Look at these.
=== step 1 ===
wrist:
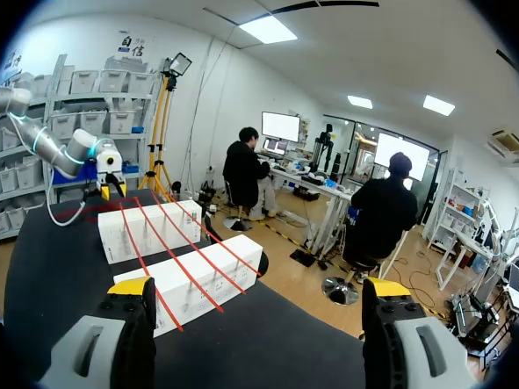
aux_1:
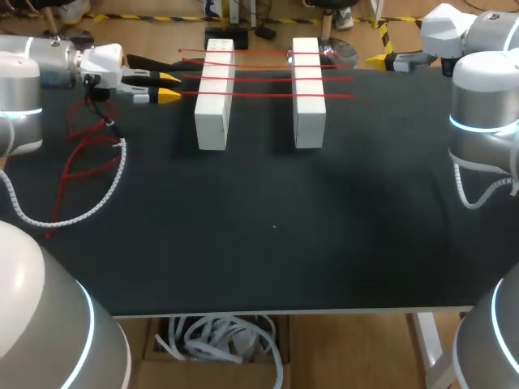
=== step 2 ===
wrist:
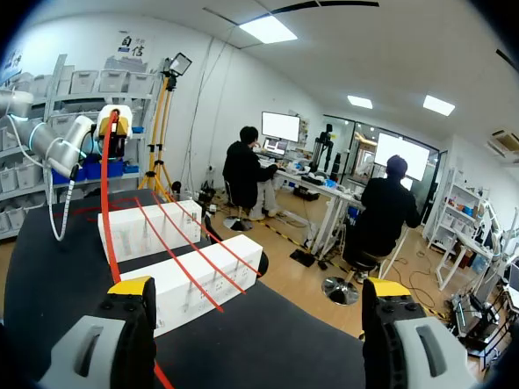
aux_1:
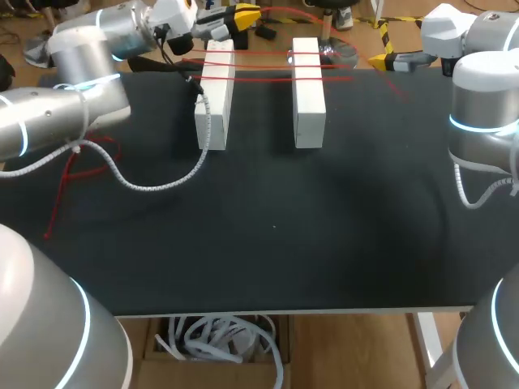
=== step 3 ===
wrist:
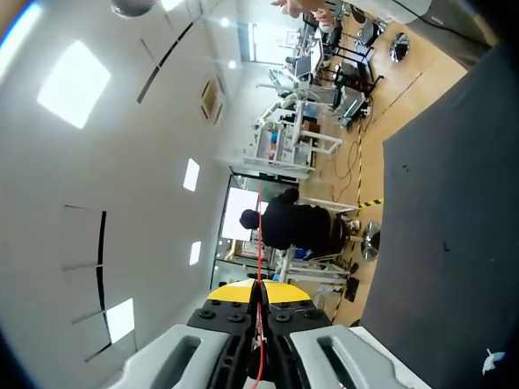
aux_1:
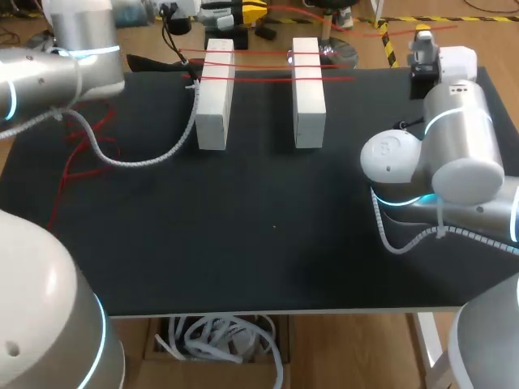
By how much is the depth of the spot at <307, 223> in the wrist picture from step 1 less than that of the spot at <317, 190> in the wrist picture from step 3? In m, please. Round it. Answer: 1.0
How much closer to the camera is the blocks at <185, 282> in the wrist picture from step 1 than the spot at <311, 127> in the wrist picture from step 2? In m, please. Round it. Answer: 4.8
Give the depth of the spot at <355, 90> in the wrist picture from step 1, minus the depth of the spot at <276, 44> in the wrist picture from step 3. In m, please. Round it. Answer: -0.6
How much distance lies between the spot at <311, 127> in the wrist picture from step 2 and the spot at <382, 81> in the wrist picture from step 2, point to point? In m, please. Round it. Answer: 2.9
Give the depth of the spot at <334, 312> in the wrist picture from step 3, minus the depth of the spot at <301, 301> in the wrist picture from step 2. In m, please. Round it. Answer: 0.4
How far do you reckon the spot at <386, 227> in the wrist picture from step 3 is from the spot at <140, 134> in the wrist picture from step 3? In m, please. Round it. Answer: 2.4
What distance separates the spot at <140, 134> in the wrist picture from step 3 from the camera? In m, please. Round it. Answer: 1.8
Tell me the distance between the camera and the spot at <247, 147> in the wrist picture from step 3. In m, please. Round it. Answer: 4.6
